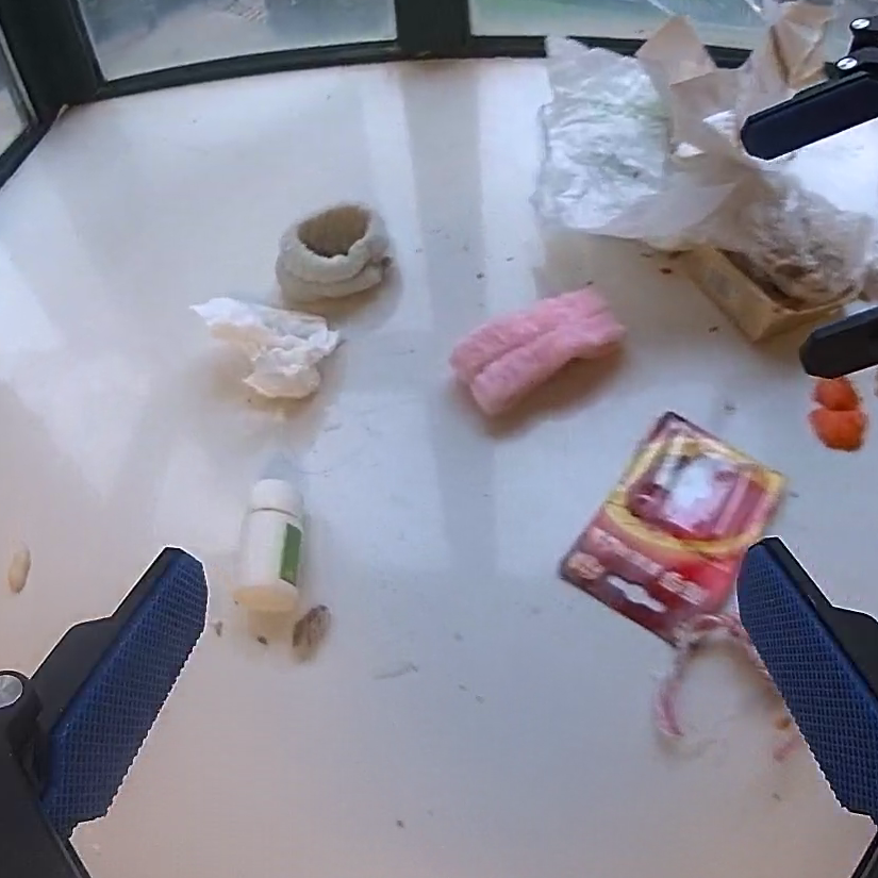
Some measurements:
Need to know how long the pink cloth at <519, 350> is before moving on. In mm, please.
96 millimetres.
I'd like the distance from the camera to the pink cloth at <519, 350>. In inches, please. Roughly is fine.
14 inches.
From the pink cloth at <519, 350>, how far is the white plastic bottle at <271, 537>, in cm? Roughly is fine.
17 centimetres.
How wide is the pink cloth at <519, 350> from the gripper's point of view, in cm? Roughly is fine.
4 centimetres.
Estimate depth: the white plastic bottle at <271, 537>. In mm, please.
300 millimetres.
